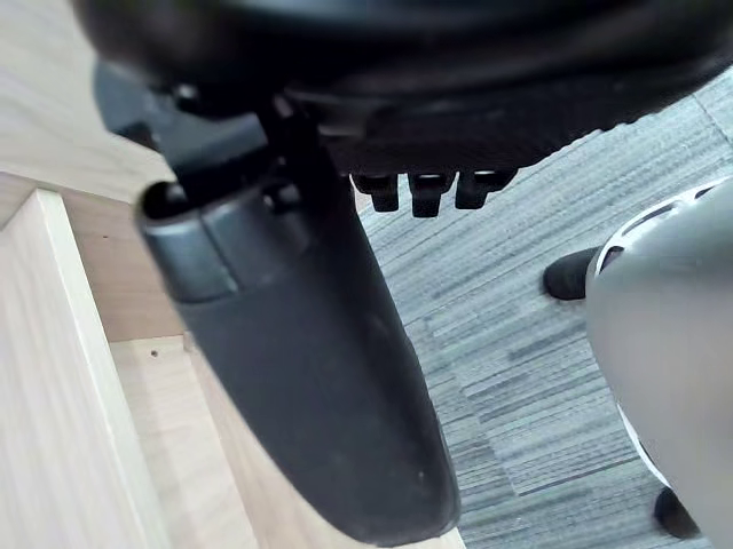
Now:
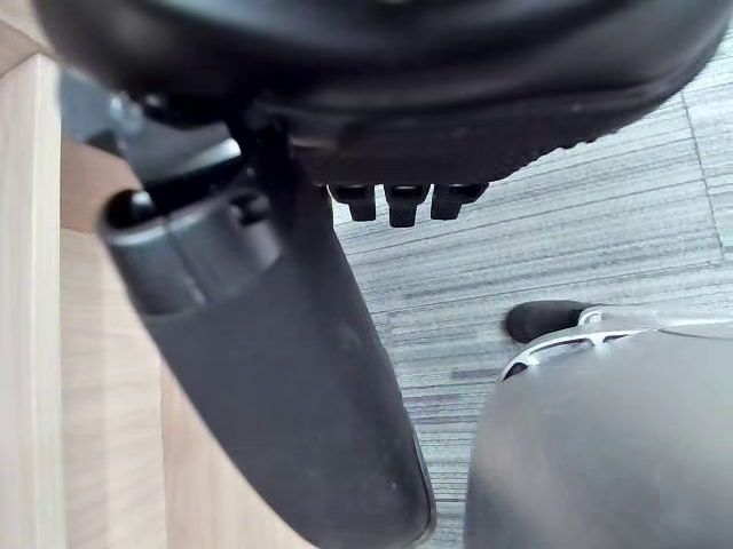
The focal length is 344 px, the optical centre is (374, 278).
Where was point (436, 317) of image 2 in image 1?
[472, 305]
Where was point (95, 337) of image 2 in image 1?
[151, 440]
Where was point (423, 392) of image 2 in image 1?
[487, 384]
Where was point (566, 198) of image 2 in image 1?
hidden
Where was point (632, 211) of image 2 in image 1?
[626, 137]
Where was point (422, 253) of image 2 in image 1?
[435, 249]
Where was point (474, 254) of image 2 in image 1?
[487, 232]
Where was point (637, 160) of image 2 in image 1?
hidden
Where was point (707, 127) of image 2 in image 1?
hidden
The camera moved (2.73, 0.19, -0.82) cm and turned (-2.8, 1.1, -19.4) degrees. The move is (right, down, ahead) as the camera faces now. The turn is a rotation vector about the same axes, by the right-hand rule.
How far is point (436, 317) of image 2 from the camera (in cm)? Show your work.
Match in image 1: (472, 305)
Lens distortion: small
Without the rotation = (472, 305) rotated by (2.8, -1.1, 19.4) degrees = (453, 318)
Parallax in x = 453 - 436 = 17 px
Pixels from centre = 453 - 374 = 79 px
Depth = (focal length × move right - pixels from centre × move ahead) / parallax = (344 × 2.73 - 79 × (-0.82)) / 17 = (939.12 - (-64.78)) / 17 = 1003.9 / 17 = 59.1 cm
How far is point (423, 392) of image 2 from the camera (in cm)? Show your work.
Match in image 1: (487, 384)
Lens distortion: small
Without the rotation = (487, 384) rotated by (2.8, -1.1, 19.4) degrees = (440, 395)
Parallax in x = 440 - 423 = 17 px
Pixels from centre = 440 - 374 = 66 px
Depth = (focal length × move right - pixels from centre × move ahead) / parallax = (344 × 2.73 - 66 × (-0.82)) / 17 = (939.12 - (-54.12)) / 17 = 993.24 / 17 = 58.4 cm
